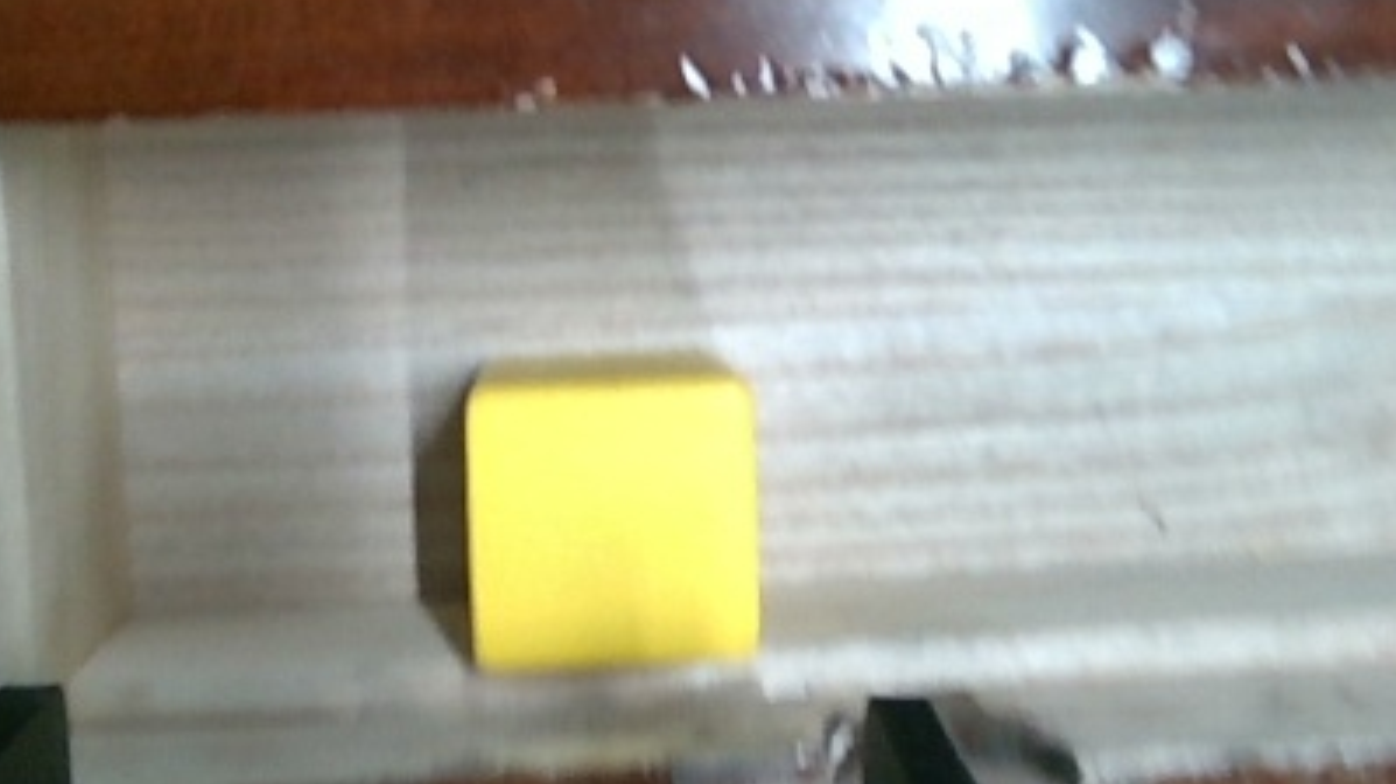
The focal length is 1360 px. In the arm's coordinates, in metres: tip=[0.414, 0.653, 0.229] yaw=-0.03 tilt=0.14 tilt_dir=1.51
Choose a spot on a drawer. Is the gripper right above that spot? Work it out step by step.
Drawer: pixel (1016, 337)
Where the gripper would land: (500, 595)
Gap right in the image ≈ 0.105 m
Gap up in the image ≈ 0.040 m
Image right, in the arm's axes = (cos(yaw), sin(yaw)) = (cos(-0.03), sin(-0.03)) = (1.000, -0.030)
Image up, in the arm's axes = (-sin(yaw), cos(yaw)) = (0.030, 1.000)
Move = gap right * image right + gap up * image up = 0.105 * (1.000, -0.030) + 0.040 * (0.030, 1.000) = (0.106, 0.037) m
New position = tip + move = (0.414, 0.653) + (0.106, 0.037) = (0.520, 0.690) m
Distance to move = sqrt(0.106^2 + 0.037^2) = 0.112 m
Lined up (within 0.02 m)? 0.112 >= 0.02, so no
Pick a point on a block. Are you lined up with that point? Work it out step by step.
Block: pixel (617, 512)
Where the gripper would land: (500, 595)
Gap right in the image ≈ 0.021 m
Gap up in the image ≈ 0.014 m
Image right, in the arm's axes = (cos(yaw), sin(yaw)) = (cos(-0.03), sin(-0.03)) = (1.000, -0.030)
Image up, in the arm's axes = (-sin(yaw), cos(yaw)) = (0.030, 1.000)
Move = gap right * image right + gap up * image up = 0.021 * (1.000, -0.030) + 0.014 * (0.030, 1.000) = (0.021, 0.013) m
New position = tip + move = (0.414, 0.653) + (0.021, 0.013) = (0.435, 0.666) m
Distance to move = sqrt(0.021^2 + 0.013^2) = 0.025 m
Lined up (within 0.02 m)? 0.025 >= 0.02, so no
